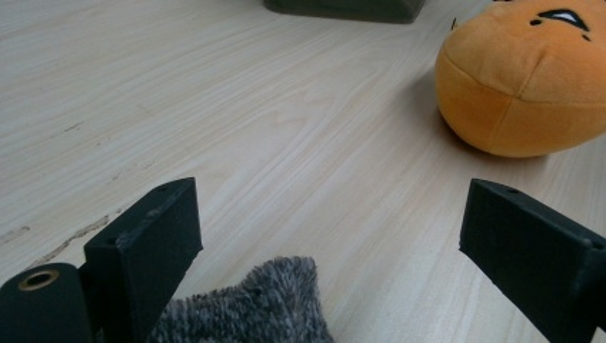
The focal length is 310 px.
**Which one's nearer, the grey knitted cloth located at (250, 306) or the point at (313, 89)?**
grey knitted cloth located at (250, 306)

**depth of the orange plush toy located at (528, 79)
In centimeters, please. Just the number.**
17.7

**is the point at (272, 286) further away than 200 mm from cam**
no

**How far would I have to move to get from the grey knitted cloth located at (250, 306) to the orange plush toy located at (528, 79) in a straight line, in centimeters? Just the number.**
19.3

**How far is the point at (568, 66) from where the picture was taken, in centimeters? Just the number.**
16.9

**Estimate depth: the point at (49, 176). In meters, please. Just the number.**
0.184

